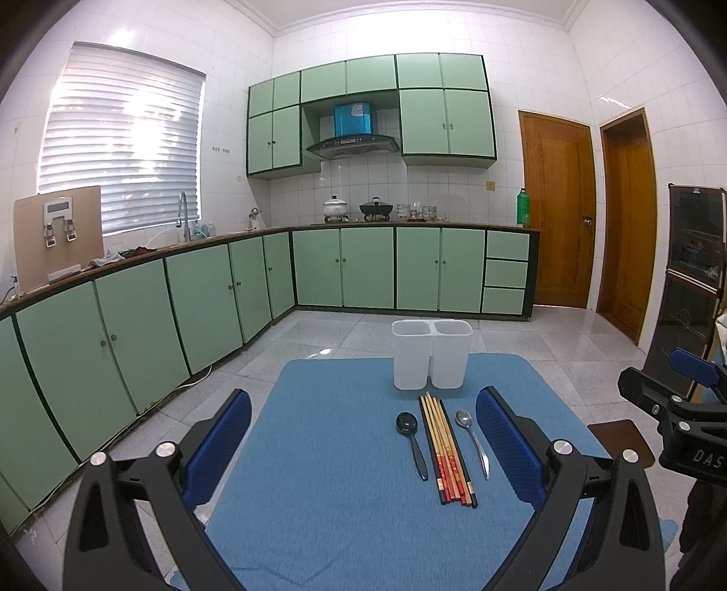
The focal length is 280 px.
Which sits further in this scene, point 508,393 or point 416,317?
point 416,317

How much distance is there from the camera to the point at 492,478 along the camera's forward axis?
0.994ft

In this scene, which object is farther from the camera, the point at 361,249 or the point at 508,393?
the point at 361,249

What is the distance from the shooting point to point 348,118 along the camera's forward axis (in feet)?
6.959

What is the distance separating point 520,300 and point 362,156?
1.997 meters

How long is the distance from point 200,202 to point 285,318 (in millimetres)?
1265

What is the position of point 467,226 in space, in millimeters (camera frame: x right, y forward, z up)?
(806, 1981, 639)

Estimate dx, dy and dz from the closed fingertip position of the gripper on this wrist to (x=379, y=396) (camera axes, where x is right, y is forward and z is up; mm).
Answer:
(31, 385, -132)

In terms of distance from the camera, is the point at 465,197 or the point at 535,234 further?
the point at 465,197

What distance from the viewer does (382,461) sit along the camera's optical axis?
0.359 meters

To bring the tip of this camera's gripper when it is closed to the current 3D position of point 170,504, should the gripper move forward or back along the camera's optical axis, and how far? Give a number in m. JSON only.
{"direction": "back", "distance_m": 0.088}

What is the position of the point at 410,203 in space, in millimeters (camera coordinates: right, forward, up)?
(459, 2525, 1016)

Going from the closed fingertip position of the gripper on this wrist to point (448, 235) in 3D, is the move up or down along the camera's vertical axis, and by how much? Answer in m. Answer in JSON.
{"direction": "up", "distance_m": 0.608}

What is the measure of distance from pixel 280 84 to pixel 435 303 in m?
2.586

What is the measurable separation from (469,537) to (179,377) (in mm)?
1534

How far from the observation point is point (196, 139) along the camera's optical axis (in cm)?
167.1

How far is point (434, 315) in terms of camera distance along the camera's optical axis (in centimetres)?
228.1

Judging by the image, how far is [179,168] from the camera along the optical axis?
1603 millimetres

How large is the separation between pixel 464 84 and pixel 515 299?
1.878 metres

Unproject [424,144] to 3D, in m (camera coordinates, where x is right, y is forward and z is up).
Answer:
(0.490, 1.928, 1.327)

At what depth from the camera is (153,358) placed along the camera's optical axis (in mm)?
1086

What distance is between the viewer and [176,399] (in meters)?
1.214

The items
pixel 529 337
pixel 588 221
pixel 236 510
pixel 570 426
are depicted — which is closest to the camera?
pixel 236 510

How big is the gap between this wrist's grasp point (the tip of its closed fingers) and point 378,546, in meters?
0.249

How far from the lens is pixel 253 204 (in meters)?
2.574

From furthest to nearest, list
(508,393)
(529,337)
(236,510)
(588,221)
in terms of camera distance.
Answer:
(588,221)
(529,337)
(508,393)
(236,510)

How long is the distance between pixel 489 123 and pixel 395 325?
2156 millimetres
